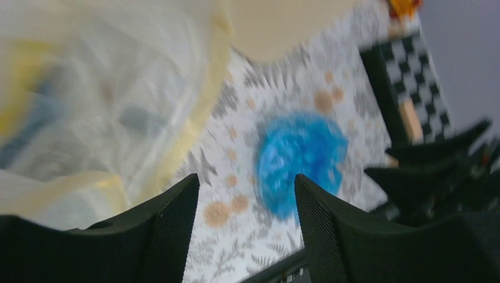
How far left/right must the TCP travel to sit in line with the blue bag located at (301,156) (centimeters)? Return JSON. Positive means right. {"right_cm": 8.5}
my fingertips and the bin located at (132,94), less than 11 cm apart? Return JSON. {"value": false}
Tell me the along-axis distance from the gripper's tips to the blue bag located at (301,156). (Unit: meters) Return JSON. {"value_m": 0.175}
